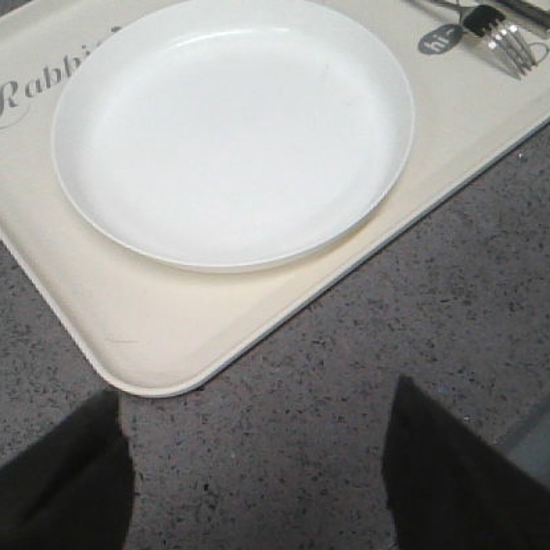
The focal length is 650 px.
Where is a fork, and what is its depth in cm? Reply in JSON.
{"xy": [502, 36], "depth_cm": 36.6}
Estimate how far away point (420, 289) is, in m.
0.30
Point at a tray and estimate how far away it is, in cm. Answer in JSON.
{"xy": [158, 328], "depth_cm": 29.4}
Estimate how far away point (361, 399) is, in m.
0.27
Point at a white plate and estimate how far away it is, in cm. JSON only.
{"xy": [231, 133], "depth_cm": 34.7}
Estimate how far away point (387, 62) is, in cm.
34.5
